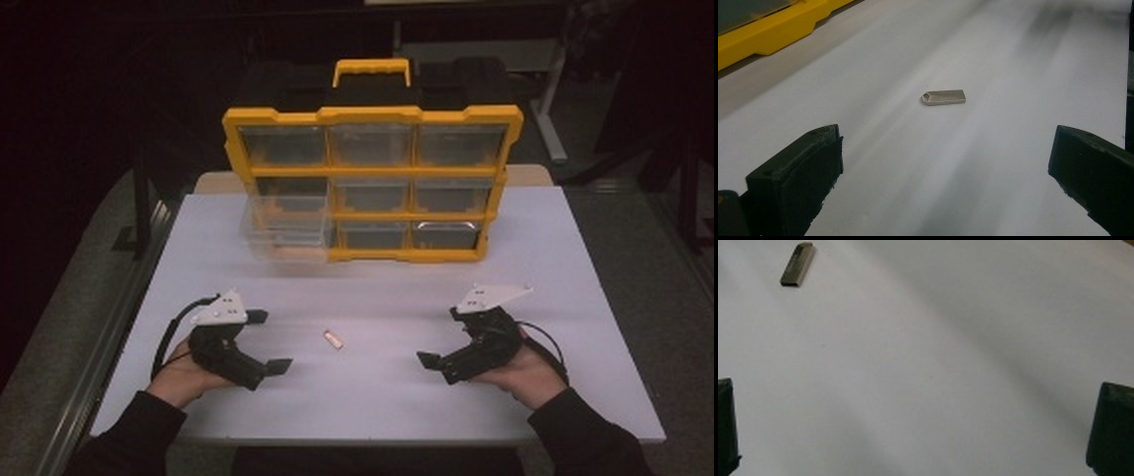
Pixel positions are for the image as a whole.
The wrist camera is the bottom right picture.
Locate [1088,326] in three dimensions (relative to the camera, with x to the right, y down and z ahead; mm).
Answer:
(82, -16, 197)

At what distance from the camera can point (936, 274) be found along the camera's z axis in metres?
0.222

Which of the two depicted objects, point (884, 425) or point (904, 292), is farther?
point (904, 292)

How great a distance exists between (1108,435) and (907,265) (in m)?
0.166

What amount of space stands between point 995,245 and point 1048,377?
3.83 inches

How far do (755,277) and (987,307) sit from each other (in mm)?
149

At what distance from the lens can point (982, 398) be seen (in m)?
0.174

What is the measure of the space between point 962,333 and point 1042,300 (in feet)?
0.161

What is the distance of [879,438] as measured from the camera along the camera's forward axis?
0.534 ft

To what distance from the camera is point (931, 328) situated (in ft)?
0.649

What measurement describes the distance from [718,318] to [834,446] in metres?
0.116

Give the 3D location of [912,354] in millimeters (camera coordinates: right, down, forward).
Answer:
(-7, -2, 189)

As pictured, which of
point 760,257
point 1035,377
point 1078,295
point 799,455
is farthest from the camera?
point 760,257

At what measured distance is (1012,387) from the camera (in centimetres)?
17.7

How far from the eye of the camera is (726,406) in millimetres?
75

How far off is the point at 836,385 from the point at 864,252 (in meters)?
0.101

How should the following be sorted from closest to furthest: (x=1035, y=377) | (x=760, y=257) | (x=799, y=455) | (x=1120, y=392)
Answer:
(x=1120, y=392)
(x=799, y=455)
(x=1035, y=377)
(x=760, y=257)

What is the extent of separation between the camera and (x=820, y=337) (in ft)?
0.645

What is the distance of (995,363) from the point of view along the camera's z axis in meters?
0.185

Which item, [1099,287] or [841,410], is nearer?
[841,410]

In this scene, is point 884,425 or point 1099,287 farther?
point 1099,287

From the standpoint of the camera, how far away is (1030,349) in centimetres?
18.9

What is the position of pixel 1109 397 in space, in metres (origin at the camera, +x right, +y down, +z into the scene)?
(0.041, 0.009, 0.088)
